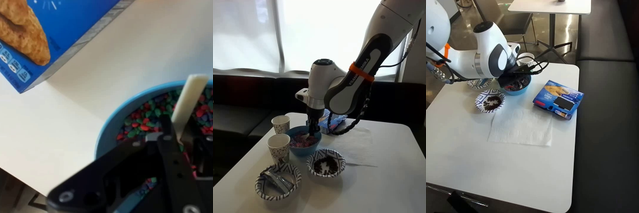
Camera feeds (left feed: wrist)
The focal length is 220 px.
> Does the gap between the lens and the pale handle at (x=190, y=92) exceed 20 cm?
No
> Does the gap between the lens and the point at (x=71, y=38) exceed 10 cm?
Yes
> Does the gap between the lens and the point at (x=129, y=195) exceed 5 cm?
Yes
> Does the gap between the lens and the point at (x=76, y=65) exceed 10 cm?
Yes
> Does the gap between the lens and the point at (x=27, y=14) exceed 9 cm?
Yes
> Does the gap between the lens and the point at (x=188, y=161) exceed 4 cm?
Yes
